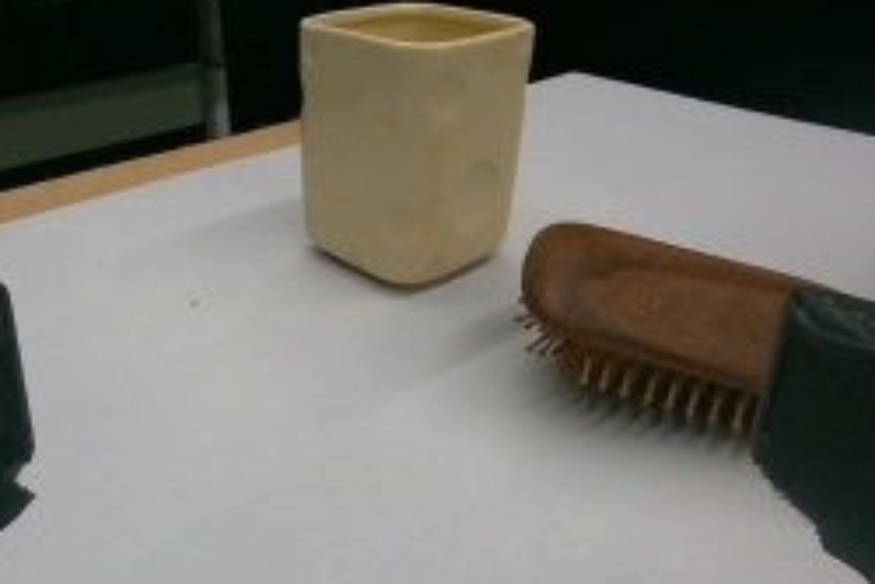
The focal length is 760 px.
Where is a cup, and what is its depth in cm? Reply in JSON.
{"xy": [414, 68], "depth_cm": 29.2}
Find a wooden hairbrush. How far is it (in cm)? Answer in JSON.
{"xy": [652, 316], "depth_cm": 24.6}
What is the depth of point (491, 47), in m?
0.31
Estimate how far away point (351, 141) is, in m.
0.33
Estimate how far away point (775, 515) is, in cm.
23.5
